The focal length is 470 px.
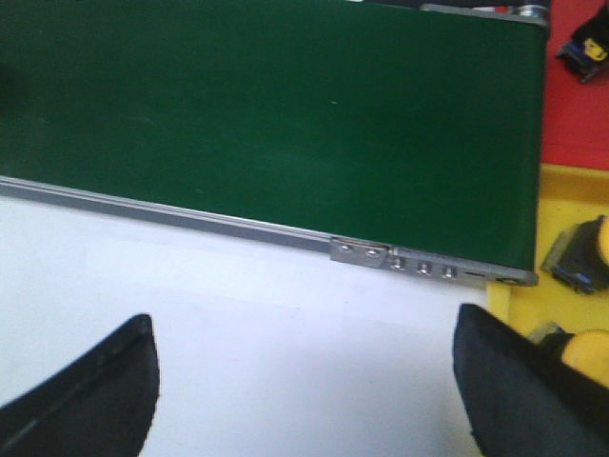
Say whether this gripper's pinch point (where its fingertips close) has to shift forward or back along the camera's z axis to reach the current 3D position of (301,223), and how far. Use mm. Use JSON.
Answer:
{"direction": "forward", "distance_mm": 149}

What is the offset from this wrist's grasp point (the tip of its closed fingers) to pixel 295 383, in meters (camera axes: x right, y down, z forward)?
(-0.007, 0.079, 0.198)

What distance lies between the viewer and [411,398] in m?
0.309

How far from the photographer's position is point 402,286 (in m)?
0.326

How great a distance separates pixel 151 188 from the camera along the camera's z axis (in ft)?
0.896

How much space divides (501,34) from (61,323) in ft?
1.134

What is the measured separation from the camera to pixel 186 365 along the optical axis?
32.0cm

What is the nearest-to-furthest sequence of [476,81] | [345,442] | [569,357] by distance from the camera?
[569,357] → [476,81] → [345,442]

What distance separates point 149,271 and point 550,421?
0.300 metres

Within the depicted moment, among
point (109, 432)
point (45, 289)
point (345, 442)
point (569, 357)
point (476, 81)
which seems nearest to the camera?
point (109, 432)

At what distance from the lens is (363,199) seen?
0.875 feet

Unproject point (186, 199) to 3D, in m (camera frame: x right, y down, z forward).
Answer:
(-0.066, -0.010, 0.271)

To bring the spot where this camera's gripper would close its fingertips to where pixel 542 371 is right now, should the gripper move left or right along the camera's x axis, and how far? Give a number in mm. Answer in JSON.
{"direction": "right", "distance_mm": 39}

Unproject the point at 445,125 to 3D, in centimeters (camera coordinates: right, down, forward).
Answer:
(8.4, -5.4, 27.5)

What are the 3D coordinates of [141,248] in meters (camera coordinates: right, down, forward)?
(-0.116, 0.022, 0.341)

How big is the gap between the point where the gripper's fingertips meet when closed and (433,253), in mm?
158

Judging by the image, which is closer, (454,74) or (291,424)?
(454,74)

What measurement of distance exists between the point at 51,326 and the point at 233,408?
140 mm

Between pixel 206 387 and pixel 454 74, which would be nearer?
pixel 454 74

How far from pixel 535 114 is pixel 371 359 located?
7.21 inches

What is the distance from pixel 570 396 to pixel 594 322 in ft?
0.933

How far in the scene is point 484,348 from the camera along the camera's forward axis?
0.098 metres

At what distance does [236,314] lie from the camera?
326 millimetres

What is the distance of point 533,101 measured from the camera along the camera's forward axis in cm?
27.6

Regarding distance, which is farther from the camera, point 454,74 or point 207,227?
point 207,227

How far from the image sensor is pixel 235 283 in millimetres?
332

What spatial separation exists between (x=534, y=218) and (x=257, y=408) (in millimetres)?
208
